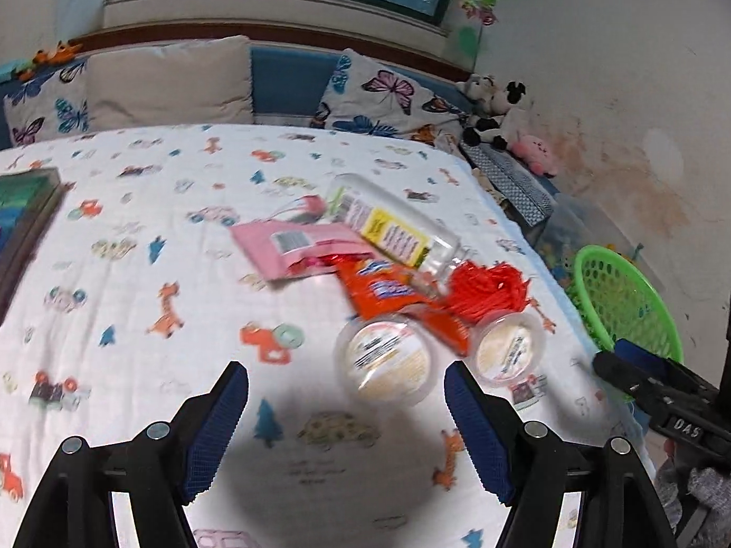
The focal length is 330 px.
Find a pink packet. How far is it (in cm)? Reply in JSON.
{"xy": [281, 250], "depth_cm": 24.9}
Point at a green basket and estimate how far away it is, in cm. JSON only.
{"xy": [615, 300], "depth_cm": 44.0}
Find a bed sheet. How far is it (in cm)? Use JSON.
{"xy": [138, 297], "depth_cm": 22.0}
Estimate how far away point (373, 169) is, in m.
0.451
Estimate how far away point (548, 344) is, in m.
0.290
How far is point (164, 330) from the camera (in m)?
0.209
